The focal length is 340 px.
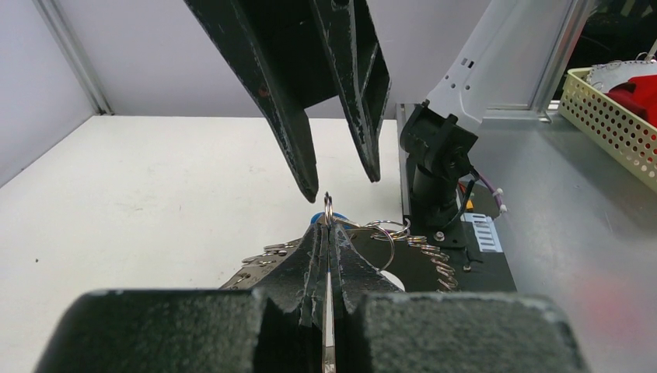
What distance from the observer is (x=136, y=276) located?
44.0 cm

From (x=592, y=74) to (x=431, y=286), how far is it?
1.813 feet

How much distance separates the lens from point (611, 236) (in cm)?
44.8

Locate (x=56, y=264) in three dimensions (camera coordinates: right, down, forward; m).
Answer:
(-0.374, 0.107, 0.461)

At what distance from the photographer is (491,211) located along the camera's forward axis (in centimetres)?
49.3

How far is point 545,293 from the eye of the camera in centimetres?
39.1

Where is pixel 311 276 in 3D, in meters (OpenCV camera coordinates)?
(-0.004, 0.024, 0.088)

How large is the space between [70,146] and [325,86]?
2.341ft

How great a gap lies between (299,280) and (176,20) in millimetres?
751

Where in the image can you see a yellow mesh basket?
[609,104]

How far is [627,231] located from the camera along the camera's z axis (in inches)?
17.82

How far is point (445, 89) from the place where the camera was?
40.5 centimetres

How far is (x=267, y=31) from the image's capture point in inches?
6.97

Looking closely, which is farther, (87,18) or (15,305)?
(87,18)

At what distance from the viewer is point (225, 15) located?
0.517 feet

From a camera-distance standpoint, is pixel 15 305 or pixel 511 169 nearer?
pixel 15 305

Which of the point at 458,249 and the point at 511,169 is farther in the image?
the point at 511,169

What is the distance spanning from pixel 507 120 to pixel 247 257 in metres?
0.57
